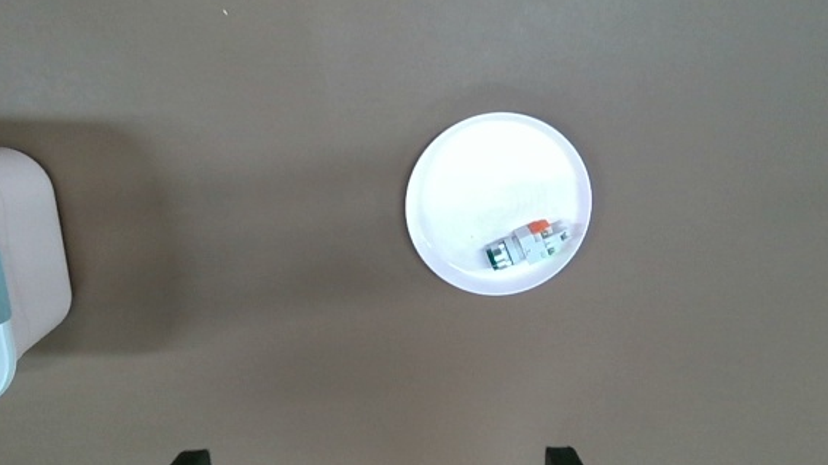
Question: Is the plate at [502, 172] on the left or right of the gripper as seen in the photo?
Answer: right

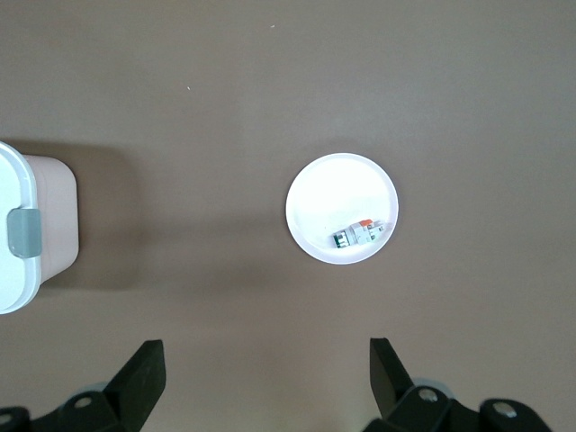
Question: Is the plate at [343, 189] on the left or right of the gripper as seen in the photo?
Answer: right

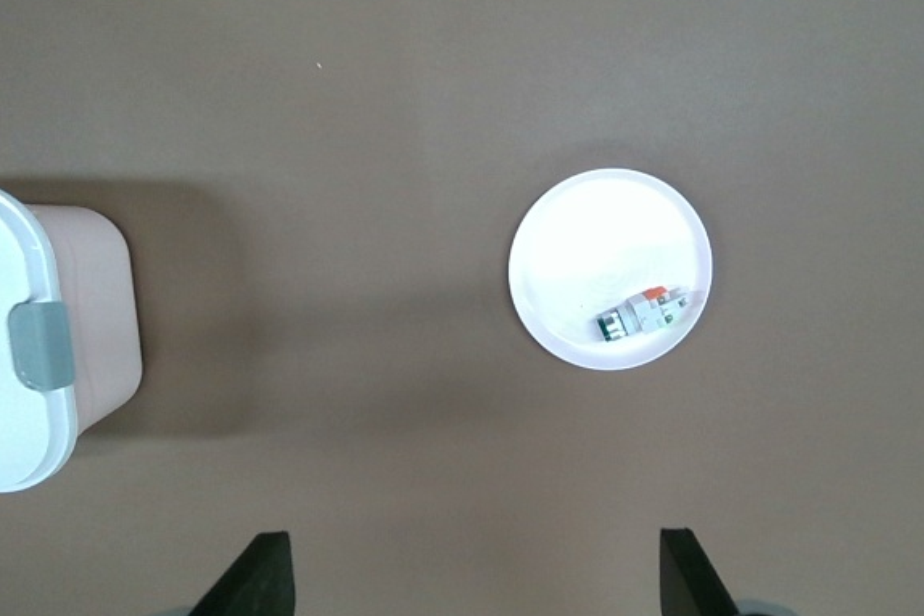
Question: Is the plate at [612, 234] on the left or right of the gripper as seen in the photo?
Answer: right

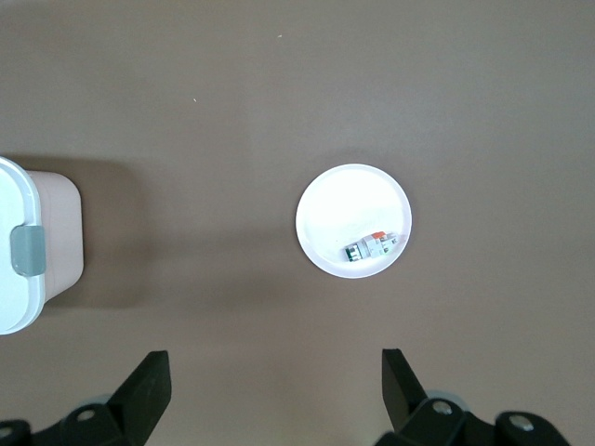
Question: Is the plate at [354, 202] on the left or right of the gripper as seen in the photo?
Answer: right

